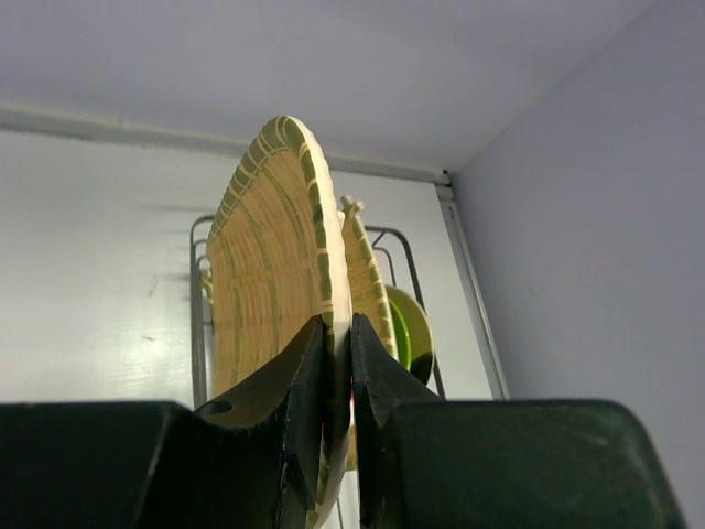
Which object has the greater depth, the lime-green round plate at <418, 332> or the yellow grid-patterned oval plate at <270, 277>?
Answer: the lime-green round plate
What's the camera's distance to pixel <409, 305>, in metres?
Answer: 0.456 metres
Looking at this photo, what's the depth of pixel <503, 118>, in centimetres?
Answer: 66.8 centimetres
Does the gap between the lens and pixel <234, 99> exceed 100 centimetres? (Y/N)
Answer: N
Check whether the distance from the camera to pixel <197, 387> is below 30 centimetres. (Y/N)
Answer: N
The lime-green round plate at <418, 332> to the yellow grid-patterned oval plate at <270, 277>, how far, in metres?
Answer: 0.246 metres
